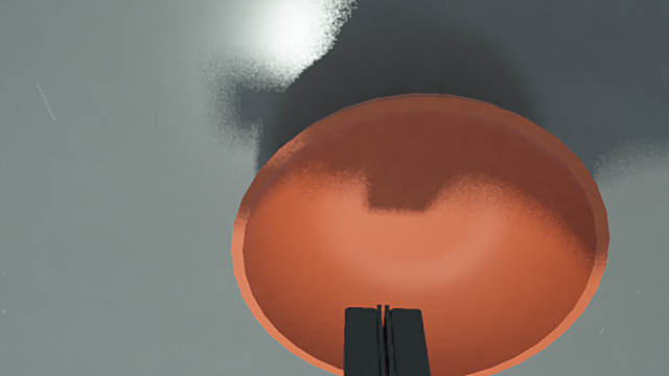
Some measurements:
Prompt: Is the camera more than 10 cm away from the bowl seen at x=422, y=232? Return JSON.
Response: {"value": true}

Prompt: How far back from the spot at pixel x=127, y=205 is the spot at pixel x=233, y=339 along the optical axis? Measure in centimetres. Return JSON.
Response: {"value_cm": 3.2}

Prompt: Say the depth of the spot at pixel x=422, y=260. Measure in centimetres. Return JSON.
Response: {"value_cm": 17.3}

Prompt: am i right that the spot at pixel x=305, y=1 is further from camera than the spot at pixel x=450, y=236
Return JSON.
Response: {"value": false}

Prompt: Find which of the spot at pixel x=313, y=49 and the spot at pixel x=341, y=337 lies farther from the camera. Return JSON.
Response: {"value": "spot at pixel x=341, y=337"}

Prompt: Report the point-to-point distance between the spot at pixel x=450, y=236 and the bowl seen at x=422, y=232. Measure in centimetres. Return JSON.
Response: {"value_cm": 0.9}

